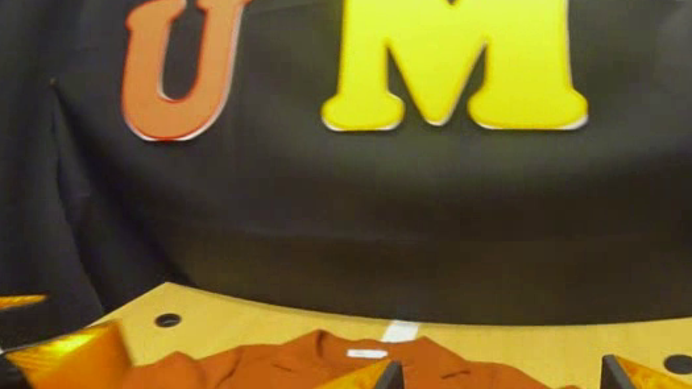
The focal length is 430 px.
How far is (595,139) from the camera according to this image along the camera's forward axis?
1.511 ft

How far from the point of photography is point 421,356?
1.776ft

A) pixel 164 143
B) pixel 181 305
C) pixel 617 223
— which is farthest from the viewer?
pixel 181 305

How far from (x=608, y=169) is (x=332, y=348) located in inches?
19.37

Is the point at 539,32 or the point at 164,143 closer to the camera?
the point at 539,32

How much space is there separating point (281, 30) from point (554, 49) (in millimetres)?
391

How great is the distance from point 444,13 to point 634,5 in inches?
10.20

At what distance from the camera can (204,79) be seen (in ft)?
2.13

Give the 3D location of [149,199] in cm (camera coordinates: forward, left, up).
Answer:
(76.2, 39.1, -1.5)

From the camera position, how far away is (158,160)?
0.72 meters

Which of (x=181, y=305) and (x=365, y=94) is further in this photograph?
(x=181, y=305)

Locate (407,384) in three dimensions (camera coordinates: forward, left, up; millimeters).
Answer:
(496, -60, -276)

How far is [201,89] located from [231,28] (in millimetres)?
117

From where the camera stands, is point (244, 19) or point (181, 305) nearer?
point (244, 19)

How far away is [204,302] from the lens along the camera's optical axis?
0.82 metres

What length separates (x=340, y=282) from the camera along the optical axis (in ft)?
2.26

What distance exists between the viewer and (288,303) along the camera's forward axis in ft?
2.54

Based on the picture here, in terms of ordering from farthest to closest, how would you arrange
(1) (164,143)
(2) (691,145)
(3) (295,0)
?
(1) (164,143) > (3) (295,0) > (2) (691,145)

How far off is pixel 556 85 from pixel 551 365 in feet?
1.43

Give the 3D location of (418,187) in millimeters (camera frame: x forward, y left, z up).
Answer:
(560, -96, 10)

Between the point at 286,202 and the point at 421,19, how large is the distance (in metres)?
0.35

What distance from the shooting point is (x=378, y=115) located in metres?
0.56

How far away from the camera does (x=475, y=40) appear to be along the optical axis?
49.1cm
